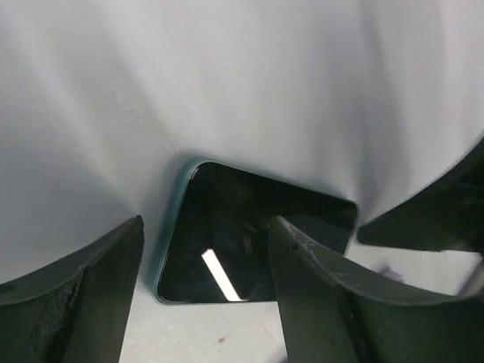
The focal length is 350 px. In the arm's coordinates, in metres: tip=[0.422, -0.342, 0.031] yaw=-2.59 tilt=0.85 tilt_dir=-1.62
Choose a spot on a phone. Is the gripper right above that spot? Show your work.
Phone: pixel (212, 259)
Spot straight below the gripper: (185, 212)
Gap right in the image ≈ 0.014 m
Gap up in the image ≈ -0.026 m
Image right, in the arm's axes = (cos(yaw), sin(yaw)) = (cos(-2.59), sin(-2.59)) = (-0.852, -0.524)
Image up, in the arm's axes = (-sin(yaw), cos(yaw)) = (0.524, -0.852)
Move = gap right × image right + gap up × image up = 0.014 × (-0.852, -0.524) + (-0.026) × (0.524, -0.852) = (-0.026, 0.015) m
Target = tip + move = (0.422, -0.342) + (-0.026, 0.015) = (0.396, -0.327) m
Length of the move = √((-0.026)² + 0.015²) = 0.030 m
Lined up (within 0.02 m)? 0.030 ≥ 0.02, so no
